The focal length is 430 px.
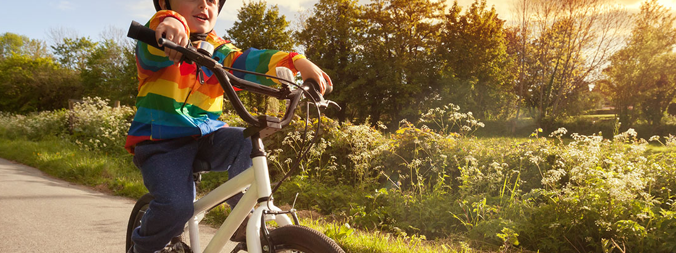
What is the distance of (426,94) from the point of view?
27038 mm

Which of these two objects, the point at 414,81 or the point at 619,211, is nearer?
the point at 619,211

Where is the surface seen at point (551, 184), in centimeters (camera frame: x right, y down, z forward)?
(244, 66, 473)

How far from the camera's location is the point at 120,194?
6528 millimetres

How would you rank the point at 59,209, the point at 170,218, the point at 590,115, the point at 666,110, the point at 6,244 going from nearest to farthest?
the point at 170,218 → the point at 6,244 → the point at 59,209 → the point at 666,110 → the point at 590,115

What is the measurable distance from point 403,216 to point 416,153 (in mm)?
1612

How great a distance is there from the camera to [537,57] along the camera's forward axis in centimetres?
2873

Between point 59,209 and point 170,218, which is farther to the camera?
point 59,209

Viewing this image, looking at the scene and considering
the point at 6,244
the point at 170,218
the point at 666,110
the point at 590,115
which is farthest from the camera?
the point at 590,115

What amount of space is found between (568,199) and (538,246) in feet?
1.87

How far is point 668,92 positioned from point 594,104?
28.3 ft

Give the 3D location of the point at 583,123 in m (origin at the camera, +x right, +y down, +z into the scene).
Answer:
(14.79, -0.21, 24.94)

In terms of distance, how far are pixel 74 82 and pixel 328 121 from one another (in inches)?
1548

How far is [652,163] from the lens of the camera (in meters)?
5.30

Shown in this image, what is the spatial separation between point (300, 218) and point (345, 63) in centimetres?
2380

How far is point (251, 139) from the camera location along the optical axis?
1726 mm

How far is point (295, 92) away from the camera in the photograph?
5.15 feet

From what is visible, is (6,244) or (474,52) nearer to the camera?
(6,244)

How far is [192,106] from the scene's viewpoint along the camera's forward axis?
2066mm

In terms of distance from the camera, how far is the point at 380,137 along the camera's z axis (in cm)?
693

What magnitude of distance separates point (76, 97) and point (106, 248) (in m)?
41.2

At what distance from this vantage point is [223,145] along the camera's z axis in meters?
2.09

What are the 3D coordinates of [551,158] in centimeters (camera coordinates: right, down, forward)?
(314, 47, 609)
